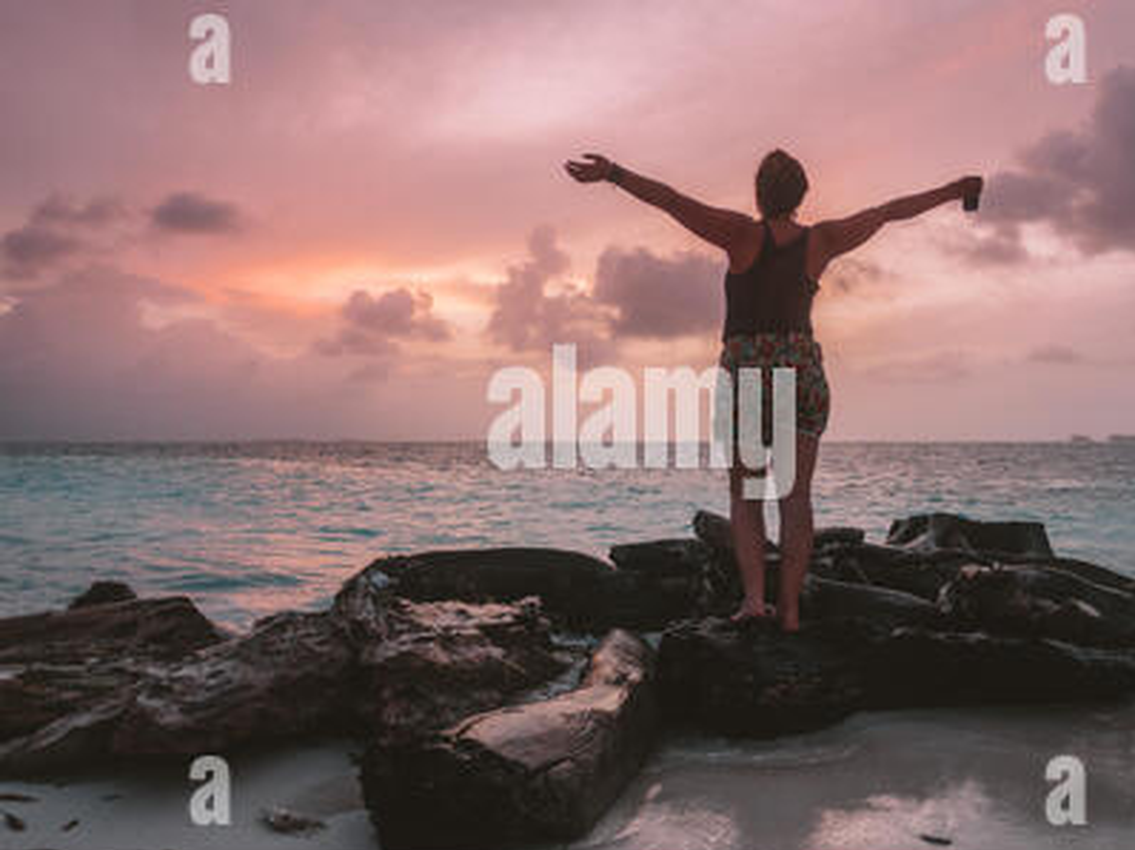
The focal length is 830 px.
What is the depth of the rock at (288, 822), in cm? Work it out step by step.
Edge pixels: (259, 818), (325, 827)
Actual size ≈ 26.0 cm
Size in the image = √((325 - 259)² + (827 - 818)²) = 67 px
Depth = focal length · actual size / size in the image = 830 · 26.0 / 67 = 322.1 cm
